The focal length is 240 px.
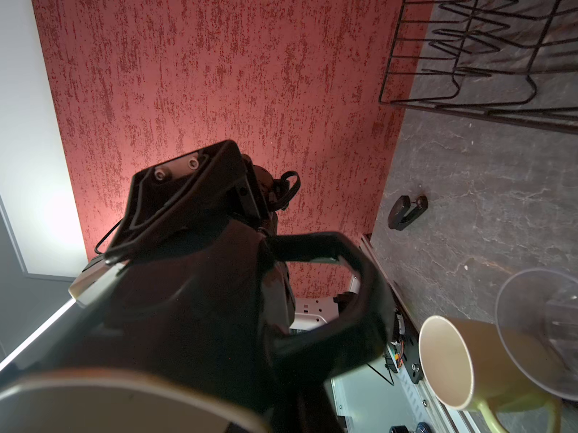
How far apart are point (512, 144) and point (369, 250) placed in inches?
18.06

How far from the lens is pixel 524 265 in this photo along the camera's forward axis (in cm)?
30.0

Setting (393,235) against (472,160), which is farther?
(393,235)

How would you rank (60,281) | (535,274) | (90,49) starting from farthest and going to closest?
(60,281), (90,49), (535,274)

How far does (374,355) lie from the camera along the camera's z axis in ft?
0.22

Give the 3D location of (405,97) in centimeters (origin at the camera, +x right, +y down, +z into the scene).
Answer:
(31.1, -29.9, 66.0)

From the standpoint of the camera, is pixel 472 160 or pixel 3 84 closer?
pixel 472 160

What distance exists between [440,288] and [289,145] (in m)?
0.48

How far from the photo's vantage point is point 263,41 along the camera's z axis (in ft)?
1.97

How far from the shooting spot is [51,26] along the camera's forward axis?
0.57 m

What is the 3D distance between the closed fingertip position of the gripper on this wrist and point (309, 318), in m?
0.40

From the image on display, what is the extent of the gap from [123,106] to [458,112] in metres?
0.79

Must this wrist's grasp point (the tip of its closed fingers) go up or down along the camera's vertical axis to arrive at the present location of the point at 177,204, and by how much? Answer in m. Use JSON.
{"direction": "up", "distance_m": 0.054}

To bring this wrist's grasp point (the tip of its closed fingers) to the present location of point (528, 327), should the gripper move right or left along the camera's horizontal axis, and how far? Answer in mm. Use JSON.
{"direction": "right", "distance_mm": 222}

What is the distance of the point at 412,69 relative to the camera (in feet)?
2.08

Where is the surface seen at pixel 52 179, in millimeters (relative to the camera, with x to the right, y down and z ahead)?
(-743, -107, 729)

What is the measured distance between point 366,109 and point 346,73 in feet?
0.34

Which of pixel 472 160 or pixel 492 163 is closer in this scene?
pixel 492 163

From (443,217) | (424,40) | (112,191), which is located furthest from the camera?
(112,191)

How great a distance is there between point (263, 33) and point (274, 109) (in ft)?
0.55

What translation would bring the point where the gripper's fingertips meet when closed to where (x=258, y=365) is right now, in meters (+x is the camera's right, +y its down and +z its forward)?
(-0.005, -0.015, -0.035)

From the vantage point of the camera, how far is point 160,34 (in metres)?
0.59

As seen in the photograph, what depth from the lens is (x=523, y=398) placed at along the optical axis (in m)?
0.24

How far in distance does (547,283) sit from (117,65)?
881 mm

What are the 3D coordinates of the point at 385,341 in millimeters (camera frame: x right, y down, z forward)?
(27, 32, 69)

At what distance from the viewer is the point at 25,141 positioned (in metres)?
0.69

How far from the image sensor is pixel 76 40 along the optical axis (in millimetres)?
588
